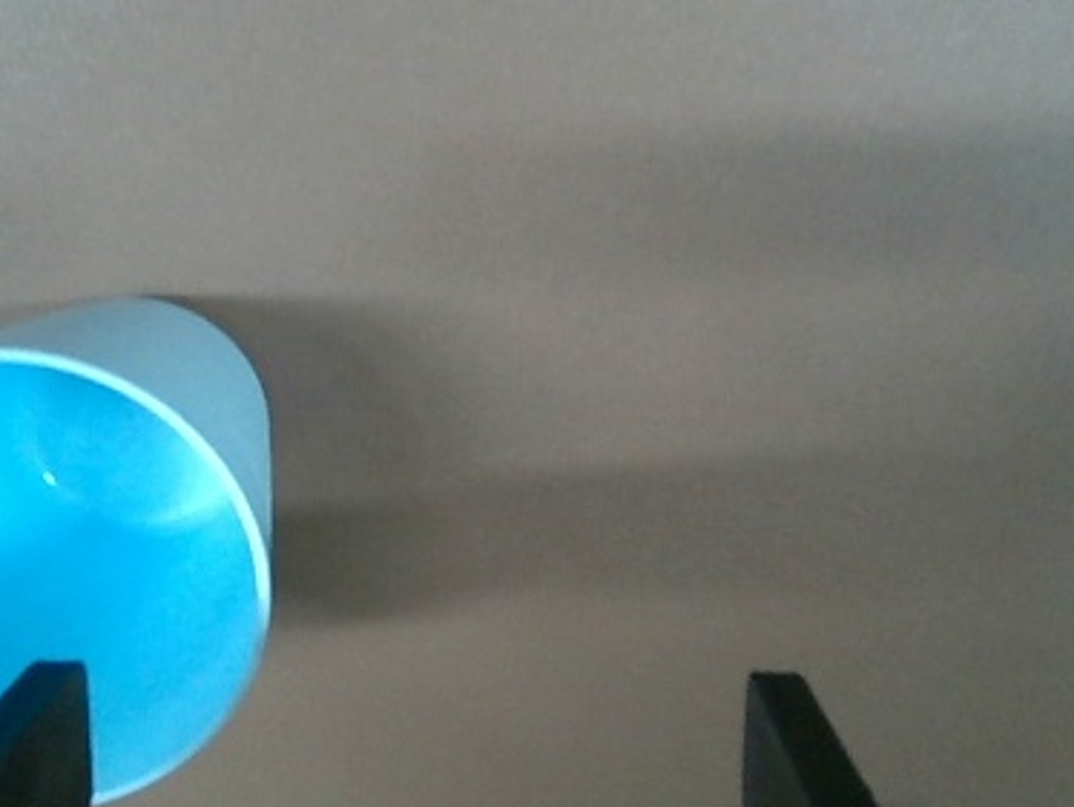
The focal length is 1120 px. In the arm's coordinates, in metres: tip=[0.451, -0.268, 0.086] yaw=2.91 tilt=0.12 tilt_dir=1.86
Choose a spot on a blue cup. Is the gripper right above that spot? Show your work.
Blue cup: at (12, 567)
Going straight down, the gripper lands at: (418, 507)
Offset right in the image ≈ -0.077 m
Offset up in the image ≈ 0.005 m, after correcting for the viewing angle (in raw pixels, the point is below the landing spot)
Image right, in the arm's axes = (cos(yaw), sin(yaw)) = (cos(2.91), sin(2.91)) = (-0.973, 0.230)
Image up, in the arm's axes = (-sin(yaw), cos(yaw)) = (-0.230, -0.973)
Move = offset right × image right + offset up × image up = -0.077 × (-0.973, 0.230) + 0.005 × (-0.230, -0.973) = (0.074, -0.023) m
Goal = tip + move = (0.451, -0.268) + (0.074, -0.023) = (0.525, -0.291) m
Length of the move = √(0.074² + (-0.023)²) = 0.077 m
Lined up (within 0.02 m)? 0.077 ≥ 0.02, so no
